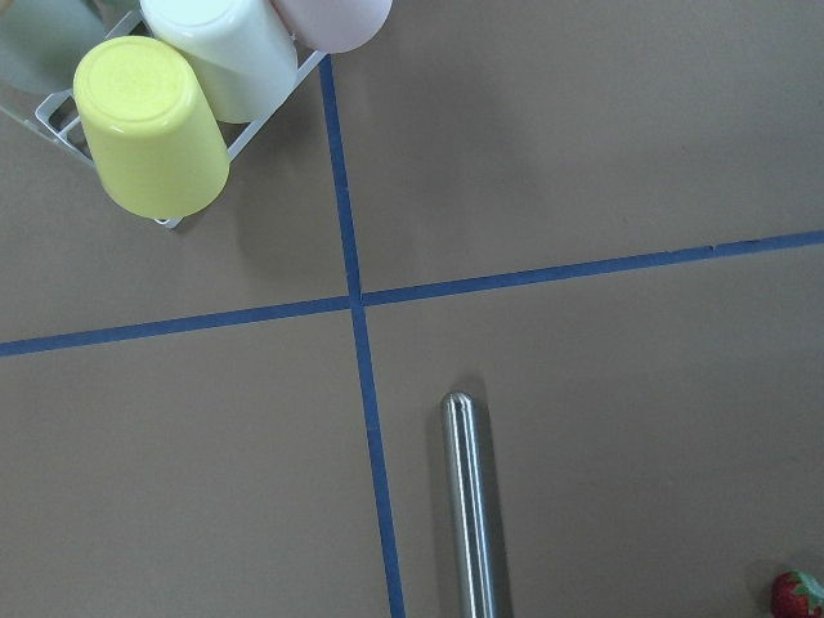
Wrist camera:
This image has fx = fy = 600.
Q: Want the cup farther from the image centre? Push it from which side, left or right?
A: Right
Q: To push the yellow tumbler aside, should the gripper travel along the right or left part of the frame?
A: Left
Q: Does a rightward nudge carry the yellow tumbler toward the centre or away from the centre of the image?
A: Toward the centre
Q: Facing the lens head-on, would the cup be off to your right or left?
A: Right
